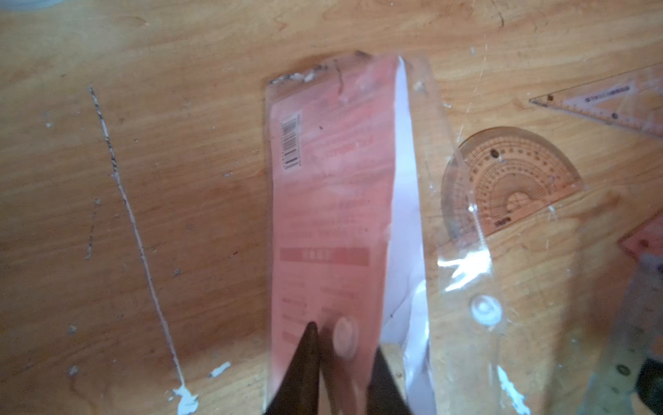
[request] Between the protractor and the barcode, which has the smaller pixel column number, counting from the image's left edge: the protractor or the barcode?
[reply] The barcode.
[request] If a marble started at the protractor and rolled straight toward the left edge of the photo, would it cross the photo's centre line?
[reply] Yes.
